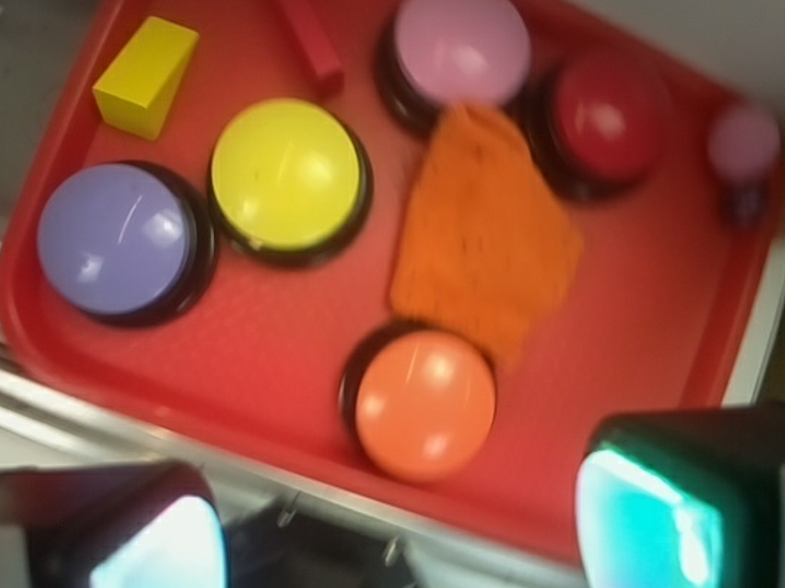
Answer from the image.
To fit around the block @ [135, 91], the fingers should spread 3.5 cm.
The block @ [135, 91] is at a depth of 23.6 cm.
